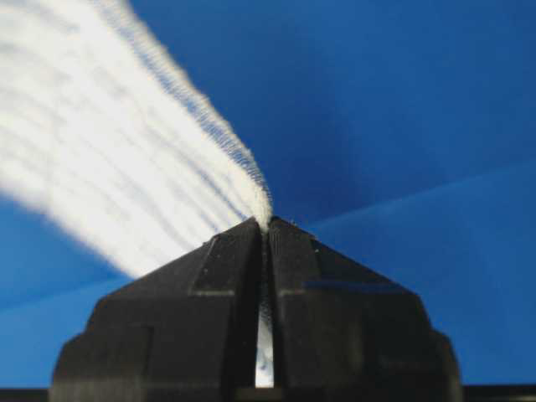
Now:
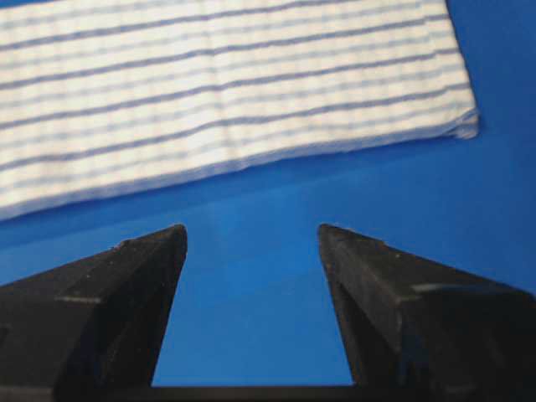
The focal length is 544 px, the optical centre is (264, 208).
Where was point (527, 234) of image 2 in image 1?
out of view
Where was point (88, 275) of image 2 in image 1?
on the gripper
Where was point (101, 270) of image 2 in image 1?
on the gripper
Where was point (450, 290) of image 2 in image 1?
on the gripper
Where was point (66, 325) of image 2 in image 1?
on the gripper
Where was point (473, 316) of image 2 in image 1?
on the gripper
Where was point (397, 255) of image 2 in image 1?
on the gripper
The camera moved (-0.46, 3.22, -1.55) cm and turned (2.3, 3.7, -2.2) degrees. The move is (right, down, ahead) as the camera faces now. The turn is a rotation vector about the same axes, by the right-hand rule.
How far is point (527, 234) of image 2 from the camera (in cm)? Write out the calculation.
Same point in image 1: out of view, so can't triangulate
Estimated depth: about 32.1 cm
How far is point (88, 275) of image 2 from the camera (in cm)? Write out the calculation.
Same point in image 1: it moves with the camera, so can't triangulate
Estimated depth: about 10.0 cm
